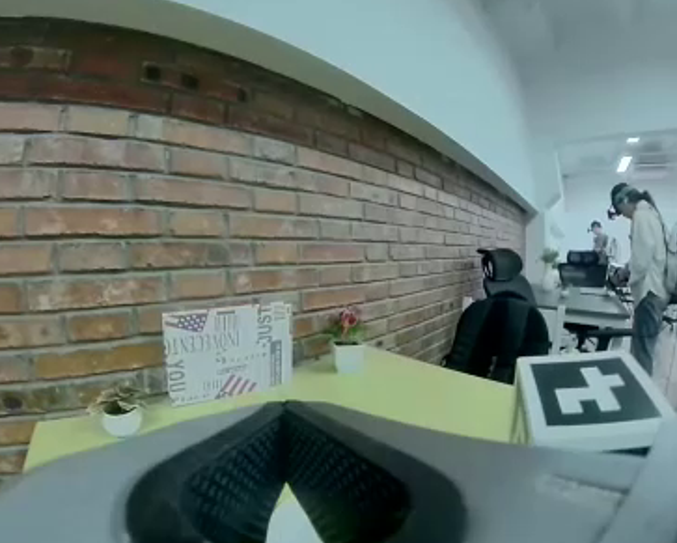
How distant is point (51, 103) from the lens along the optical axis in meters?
0.26

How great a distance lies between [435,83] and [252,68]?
0.66 meters

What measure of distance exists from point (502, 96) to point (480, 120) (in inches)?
30.34

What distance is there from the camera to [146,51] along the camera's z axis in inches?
14.42

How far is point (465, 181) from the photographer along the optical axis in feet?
4.61

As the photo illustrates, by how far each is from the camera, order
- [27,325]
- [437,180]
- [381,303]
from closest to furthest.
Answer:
[27,325], [381,303], [437,180]

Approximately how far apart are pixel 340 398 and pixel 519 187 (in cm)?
198.5

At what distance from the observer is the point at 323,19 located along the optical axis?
0.50 meters

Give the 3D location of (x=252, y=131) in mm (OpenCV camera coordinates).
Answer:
(-175, -305, 548)

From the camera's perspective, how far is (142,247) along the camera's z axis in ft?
1.32

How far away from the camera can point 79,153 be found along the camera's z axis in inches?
12.27

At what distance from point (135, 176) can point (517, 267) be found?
1.64m

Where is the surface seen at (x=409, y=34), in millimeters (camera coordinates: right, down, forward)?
(267, -761, 771)

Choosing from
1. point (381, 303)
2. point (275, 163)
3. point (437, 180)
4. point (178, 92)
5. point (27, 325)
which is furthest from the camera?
point (437, 180)

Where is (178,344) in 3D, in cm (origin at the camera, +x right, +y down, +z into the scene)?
(-26.8, 12.7, 41.8)

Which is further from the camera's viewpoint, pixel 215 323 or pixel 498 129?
pixel 498 129

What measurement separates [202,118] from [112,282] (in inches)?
14.03

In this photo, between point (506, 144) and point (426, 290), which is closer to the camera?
point (426, 290)

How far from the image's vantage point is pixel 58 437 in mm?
250

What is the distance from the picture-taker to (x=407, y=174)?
99.1 centimetres

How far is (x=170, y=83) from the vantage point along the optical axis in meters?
0.41

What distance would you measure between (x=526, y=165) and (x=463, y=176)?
123.9cm
